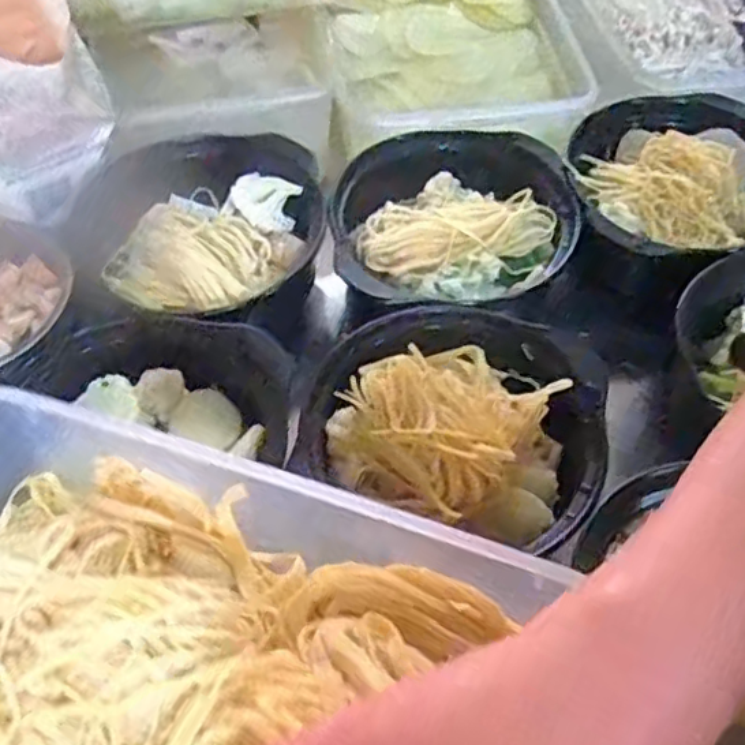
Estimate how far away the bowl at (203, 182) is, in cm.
59.0
